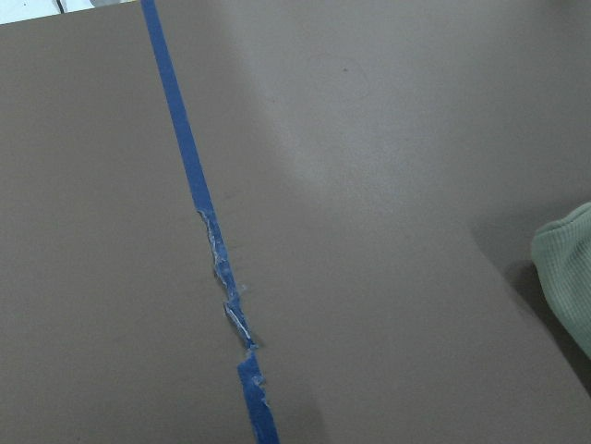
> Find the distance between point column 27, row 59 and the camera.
299 millimetres
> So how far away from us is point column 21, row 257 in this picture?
230 millimetres
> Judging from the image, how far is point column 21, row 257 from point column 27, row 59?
156 millimetres
